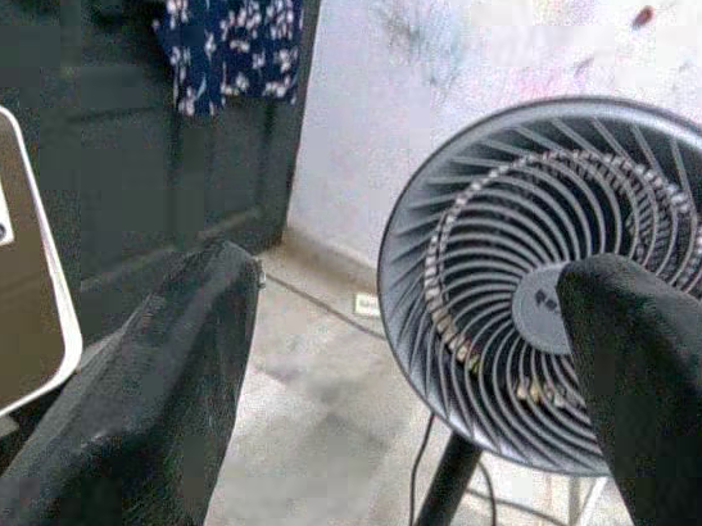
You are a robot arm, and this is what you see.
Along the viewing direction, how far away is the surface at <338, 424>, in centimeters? approximately 110.5 centimeters
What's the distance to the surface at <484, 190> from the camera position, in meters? approximately 0.354 meters
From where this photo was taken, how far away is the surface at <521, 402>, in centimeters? approximately 39.3 centimeters
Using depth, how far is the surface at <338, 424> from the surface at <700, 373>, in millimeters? approximately 1095 millimeters
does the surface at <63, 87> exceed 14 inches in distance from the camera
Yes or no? yes
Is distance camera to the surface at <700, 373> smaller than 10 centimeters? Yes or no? yes
